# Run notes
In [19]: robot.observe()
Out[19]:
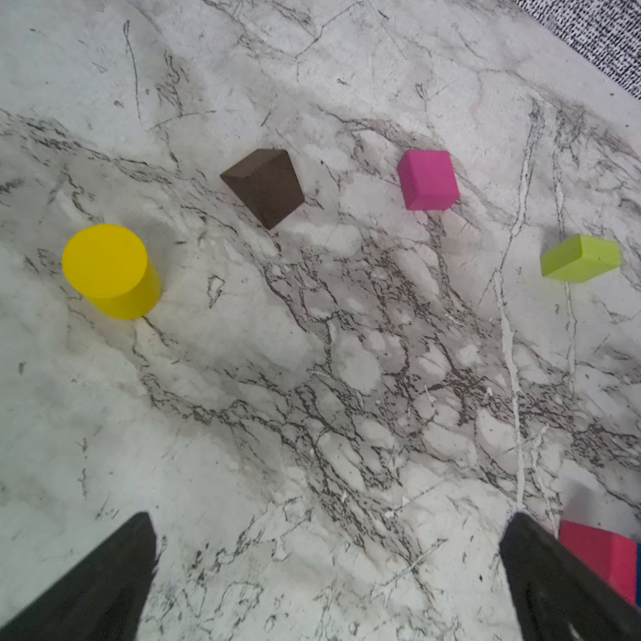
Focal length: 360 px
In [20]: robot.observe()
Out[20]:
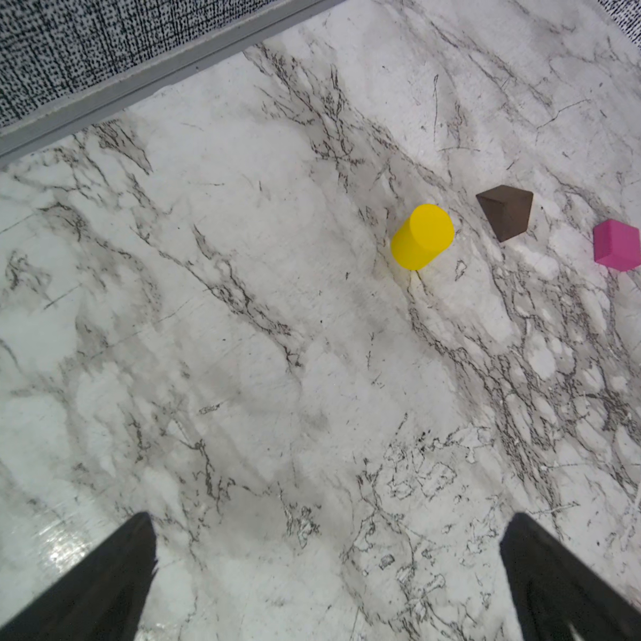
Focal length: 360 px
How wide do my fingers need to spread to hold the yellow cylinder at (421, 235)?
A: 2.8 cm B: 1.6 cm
A
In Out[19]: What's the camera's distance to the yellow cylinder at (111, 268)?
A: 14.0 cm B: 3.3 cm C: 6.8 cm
A
